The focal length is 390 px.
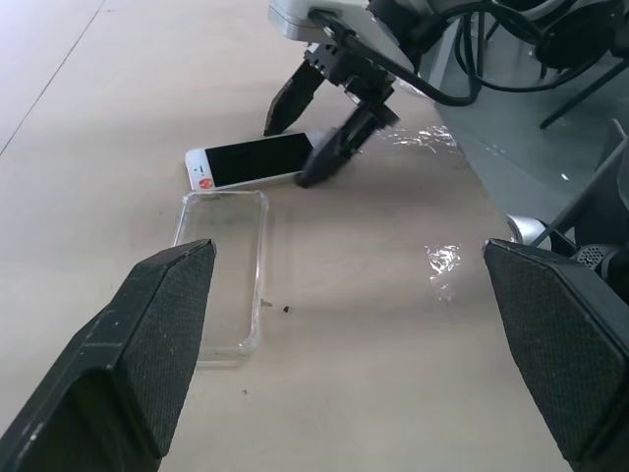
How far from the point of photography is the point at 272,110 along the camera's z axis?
0.32 m

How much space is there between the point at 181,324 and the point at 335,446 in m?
0.13

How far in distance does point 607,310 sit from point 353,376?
151 millimetres

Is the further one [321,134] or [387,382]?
[321,134]

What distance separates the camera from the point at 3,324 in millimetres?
210

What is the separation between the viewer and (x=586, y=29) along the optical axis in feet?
0.94

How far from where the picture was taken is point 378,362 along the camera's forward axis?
8.09 inches

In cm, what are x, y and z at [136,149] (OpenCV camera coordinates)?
(-14.4, -7.1, 31.1)

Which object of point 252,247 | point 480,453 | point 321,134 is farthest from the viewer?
point 321,134

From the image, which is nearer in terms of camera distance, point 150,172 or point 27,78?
point 150,172

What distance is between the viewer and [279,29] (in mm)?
237

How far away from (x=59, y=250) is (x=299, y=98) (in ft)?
0.68

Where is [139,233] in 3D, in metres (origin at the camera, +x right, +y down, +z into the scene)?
(-0.119, -0.003, 0.263)

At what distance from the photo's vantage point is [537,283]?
0.08 meters

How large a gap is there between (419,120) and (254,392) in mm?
289

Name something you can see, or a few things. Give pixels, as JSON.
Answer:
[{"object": "thin clear plastic phone case", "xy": [224, 271]}]

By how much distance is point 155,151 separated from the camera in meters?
0.31

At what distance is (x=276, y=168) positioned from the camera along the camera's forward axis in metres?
0.30
